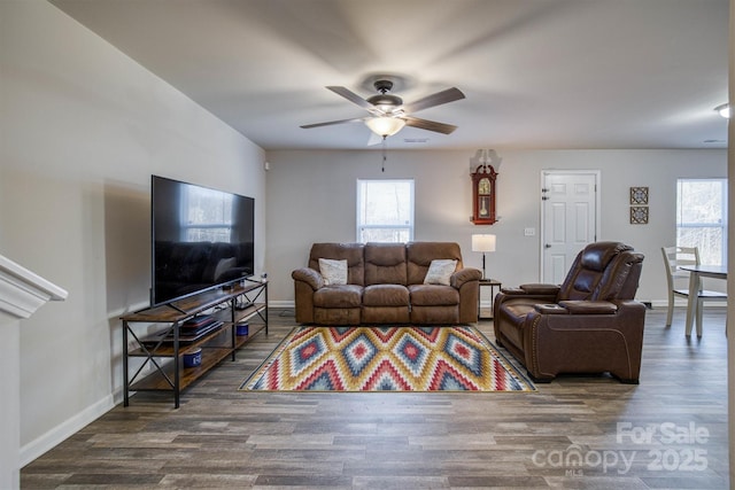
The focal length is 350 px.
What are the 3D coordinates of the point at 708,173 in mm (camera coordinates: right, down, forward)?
(5143, -1075, 5258)

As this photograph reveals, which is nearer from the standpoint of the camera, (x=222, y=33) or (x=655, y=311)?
(x=222, y=33)

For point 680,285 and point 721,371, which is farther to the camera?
point 680,285

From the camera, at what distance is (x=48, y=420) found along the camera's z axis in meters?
1.88

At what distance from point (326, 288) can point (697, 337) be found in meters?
4.18

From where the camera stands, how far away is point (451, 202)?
535cm

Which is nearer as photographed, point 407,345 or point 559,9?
point 559,9

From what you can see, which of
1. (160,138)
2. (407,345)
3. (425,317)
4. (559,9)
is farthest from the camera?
(425,317)

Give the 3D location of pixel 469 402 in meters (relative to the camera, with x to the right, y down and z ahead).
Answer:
(0.70, 1.09, 2.40)

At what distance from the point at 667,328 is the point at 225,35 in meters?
5.39

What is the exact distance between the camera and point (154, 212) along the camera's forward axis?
2.24m

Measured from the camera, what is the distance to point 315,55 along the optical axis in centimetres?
242

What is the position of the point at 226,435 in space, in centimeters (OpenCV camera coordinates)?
(-82, 110, 202)

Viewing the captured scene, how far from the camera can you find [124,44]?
2289mm

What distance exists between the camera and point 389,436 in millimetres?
1997

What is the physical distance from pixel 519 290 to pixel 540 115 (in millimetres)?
1875

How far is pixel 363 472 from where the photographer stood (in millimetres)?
1706

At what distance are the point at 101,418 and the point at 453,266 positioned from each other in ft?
12.7

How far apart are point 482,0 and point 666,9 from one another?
1.05 metres

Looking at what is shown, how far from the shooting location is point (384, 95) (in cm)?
269

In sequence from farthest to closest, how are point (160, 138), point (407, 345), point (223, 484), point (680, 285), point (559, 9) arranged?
point (680, 285) → point (407, 345) → point (160, 138) → point (559, 9) → point (223, 484)

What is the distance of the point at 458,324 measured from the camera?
4340mm

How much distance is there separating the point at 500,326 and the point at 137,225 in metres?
3.28
